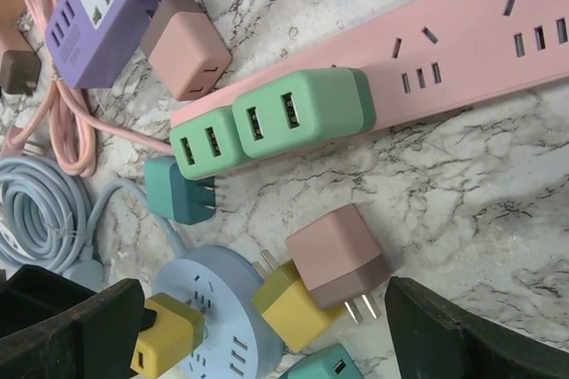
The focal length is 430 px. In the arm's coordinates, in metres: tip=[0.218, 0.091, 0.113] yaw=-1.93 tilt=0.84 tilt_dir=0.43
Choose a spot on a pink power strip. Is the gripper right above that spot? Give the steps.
Pink power strip: at (497, 51)
Going straight down, the gripper lands at: (392, 218)
Offset right in the image ≈ 0.048 m
Offset up in the image ≈ 0.078 m
Image right, in the arm's axes = (cos(yaw), sin(yaw)) = (cos(-1.93), sin(-1.93)) = (-0.352, -0.936)
Image up, in the arm's axes = (-sin(yaw), cos(yaw)) = (0.936, -0.352)
Move = offset right × image right + offset up × image up = 0.048 × (-0.352, -0.936) + 0.078 × (0.936, -0.352) = (0.056, -0.072) m
Target = tip + move = (0.218, 0.091) + (0.056, -0.072) = (0.274, 0.019) m
Length of the move = √(0.056² + (-0.072)²) = 0.091 m
Lined up (within 0.02 m)? 0.091 ≥ 0.02, so no
